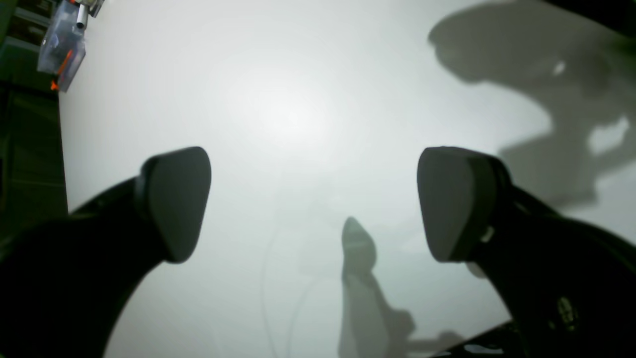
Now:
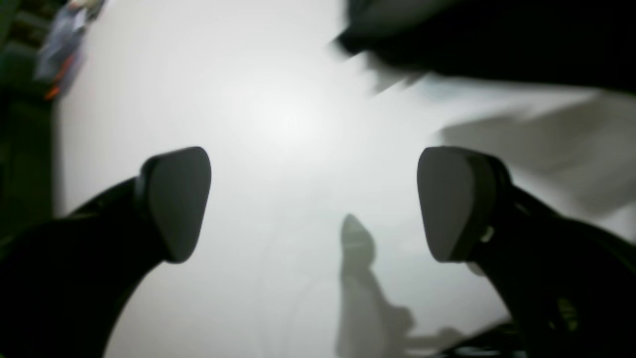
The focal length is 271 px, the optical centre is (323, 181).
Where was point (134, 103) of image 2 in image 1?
[136, 99]
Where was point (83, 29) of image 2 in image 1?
[83, 25]
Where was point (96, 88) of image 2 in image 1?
[97, 83]
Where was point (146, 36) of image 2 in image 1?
[149, 31]
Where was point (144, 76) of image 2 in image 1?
[147, 72]
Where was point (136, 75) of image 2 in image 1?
[138, 70]
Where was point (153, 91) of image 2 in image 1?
[156, 86]
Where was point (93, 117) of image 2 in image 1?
[93, 112]
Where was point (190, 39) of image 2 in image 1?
[194, 35]
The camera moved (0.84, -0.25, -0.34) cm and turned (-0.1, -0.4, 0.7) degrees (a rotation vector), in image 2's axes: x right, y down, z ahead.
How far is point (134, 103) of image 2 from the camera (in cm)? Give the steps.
Match in image 1: (136, 99)
Lens distortion: small
Without the rotation = (136, 99) rotated by (0.1, 0.4, -0.7) degrees = (138, 101)
Parallax in x = 138 - 134 = 4 px, too small to triangulate
Depth by eye ≈ 46.9 cm
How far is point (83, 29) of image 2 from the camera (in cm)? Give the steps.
Match in image 1: (83, 25)
Lens distortion: small
Without the rotation = (83, 25) rotated by (0.1, 0.4, -0.7) degrees = (84, 28)
Parallax in x = 84 - 83 = 1 px, too small to triangulate
Depth by eye ≈ 66.4 cm
